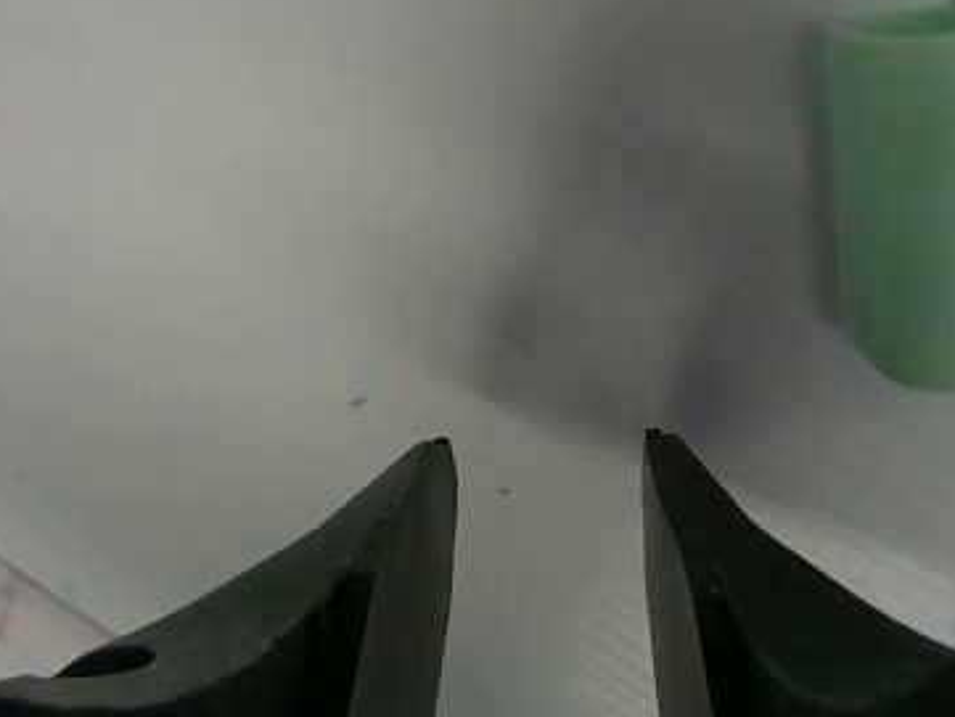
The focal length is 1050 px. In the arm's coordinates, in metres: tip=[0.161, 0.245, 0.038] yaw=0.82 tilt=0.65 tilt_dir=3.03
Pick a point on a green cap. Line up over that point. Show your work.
Green cap: pixel (929, 85)
Spot straight below the gripper: (583, 425)
Error right in the image ≈ 0.046 m
Error up in the image ≈ 0.053 m
Image right, in the arm's axes = (cos(yaw), sin(yaw)) = (cos(0.82), sin(0.82)) = (0.682, 0.731)
Image up, in the arm's axes = (-sin(yaw), cos(yaw)) = (-0.731, 0.682)
Move = error right * image right + error up * image up = 0.046 * (0.682, 0.731) + 0.053 * (-0.731, 0.682) = (-0.007, 0.070) m
Goal = tip + move = (0.161, 0.245) + (-0.007, 0.070) = (0.154, 0.315) m
Distance to move = sqrt((-0.007)^2 + 0.070^2) = 0.070 m
Lined up to begin with (within 0.02 m)? 0.070 >= 0.02, so no
